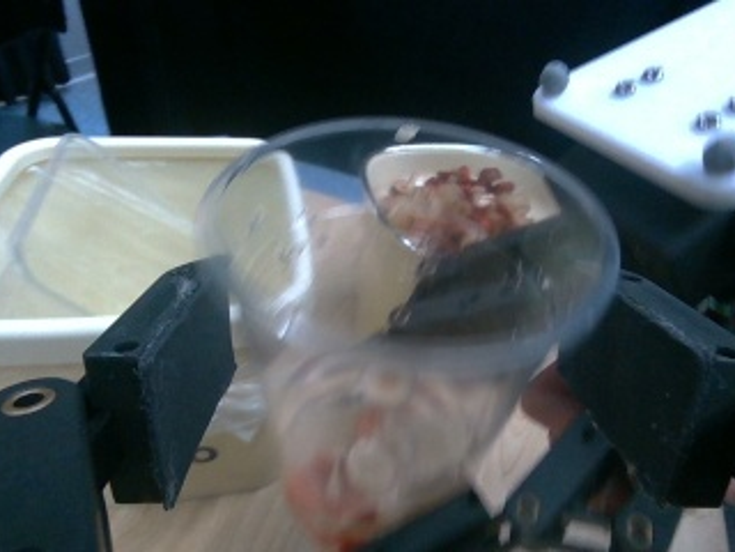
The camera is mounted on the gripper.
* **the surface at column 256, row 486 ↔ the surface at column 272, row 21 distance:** 135 centimeters
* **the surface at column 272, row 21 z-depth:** 134 centimeters
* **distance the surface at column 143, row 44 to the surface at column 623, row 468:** 141 centimeters
